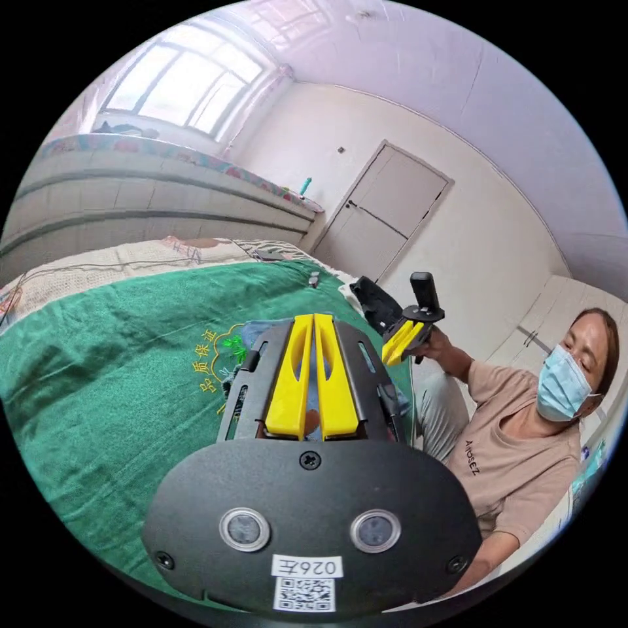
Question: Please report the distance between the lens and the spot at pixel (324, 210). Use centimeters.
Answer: Around 271.7 centimeters.

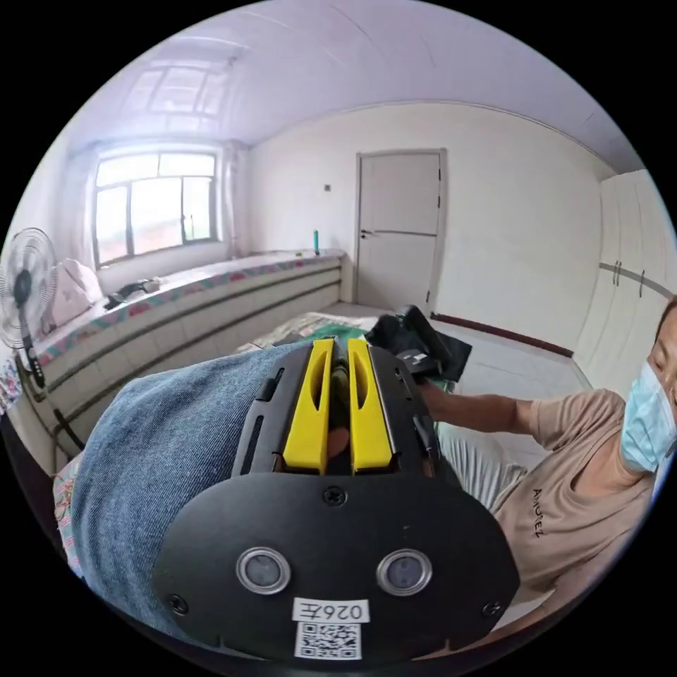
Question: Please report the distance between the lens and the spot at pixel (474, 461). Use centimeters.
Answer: Around 51.1 centimeters.

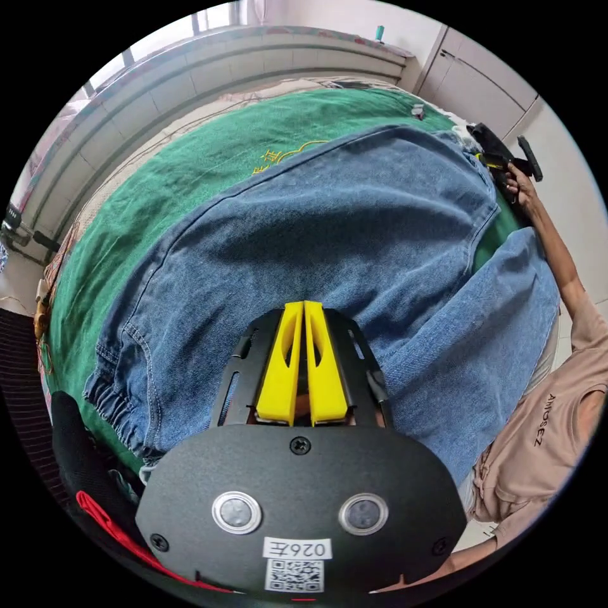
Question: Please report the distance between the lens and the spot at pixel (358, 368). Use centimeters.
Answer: Around 8.0 centimeters.

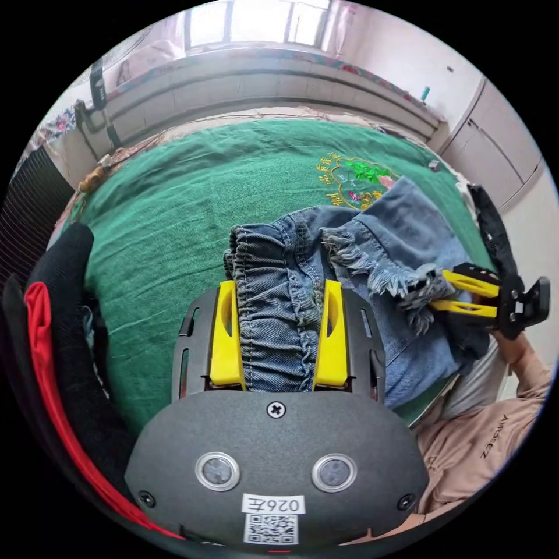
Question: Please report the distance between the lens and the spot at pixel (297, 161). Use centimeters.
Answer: Around 31.8 centimeters.

